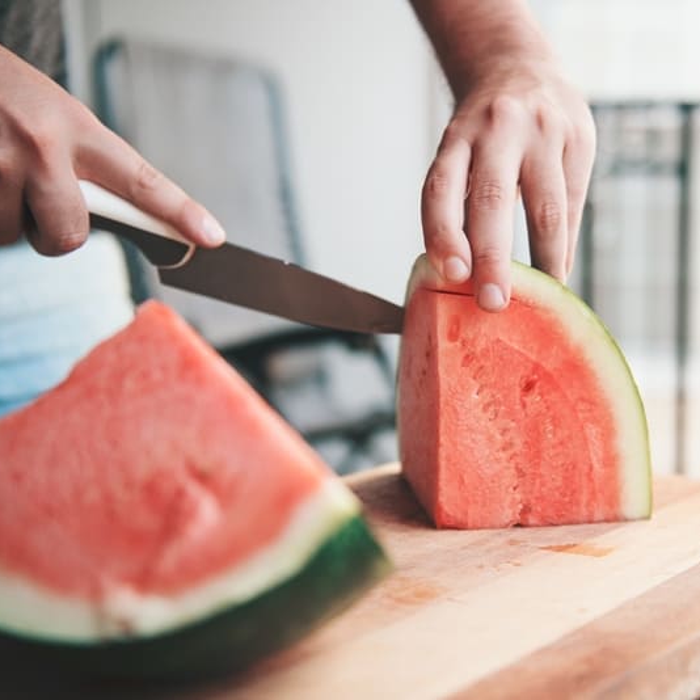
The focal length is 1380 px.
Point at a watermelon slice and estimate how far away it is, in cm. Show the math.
Location: (517, 408)
Edge pixels: (407, 298), (635, 518)
Span in pixels = √((635 - 407)² + (518 - 298)²) = 317 px
True span ≈ 21.5 cm
Distance from the camera = focal length · true span / span in pixels = 1380 · 21.5 / 317 = 93.6 cm
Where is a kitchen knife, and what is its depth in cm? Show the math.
Location: (241, 273)
Edge pixels: (89, 215), (401, 330)
Span in pixels = √((401 - 89)² + (330 - 215)²) = 333 px
True span ≈ 22.8 cm
Distance from the camera = focal length · true span / span in pixels = 1380 · 22.8 / 333 = 94.5 cm
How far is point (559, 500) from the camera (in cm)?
94.0
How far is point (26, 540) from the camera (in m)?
0.706
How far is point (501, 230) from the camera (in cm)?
91.8
